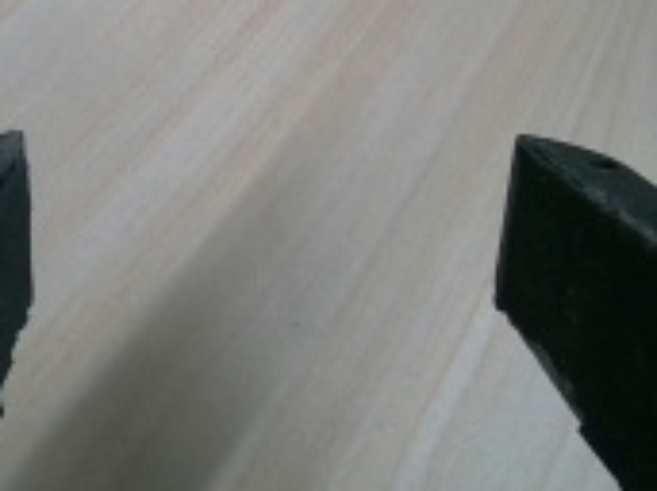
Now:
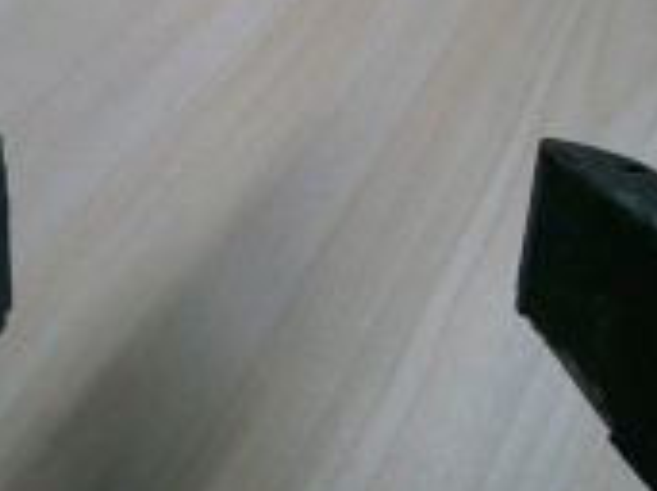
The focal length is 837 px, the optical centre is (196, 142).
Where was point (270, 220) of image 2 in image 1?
[240, 354]
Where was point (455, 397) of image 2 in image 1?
out of view
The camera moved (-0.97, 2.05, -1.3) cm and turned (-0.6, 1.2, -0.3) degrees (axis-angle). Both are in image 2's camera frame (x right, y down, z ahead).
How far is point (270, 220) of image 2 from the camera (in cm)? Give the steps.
In image 1: (240, 354)
Lens distortion: small
Corrected for the turn = (240, 354) rotated by (0.6, -1.2, 0.3) degrees = (221, 345)
Parallax in y = 345 − 220 = 125 px
Pixels from centre = 345 − 142 = 203 px
Depth = (focal length × move down − pixels from centre × move ahead) ÷ parallax = (837 × 2.05 − 203 × (-1.3)) ÷ 125 = (1715.85 − (-263.9)) ÷ 125 = 1979.75 ÷ 125 = 15.8 cm
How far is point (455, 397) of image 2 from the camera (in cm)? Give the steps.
In image 1: out of view, so can't triangulate
Estimated depth ≈ 15.1 cm
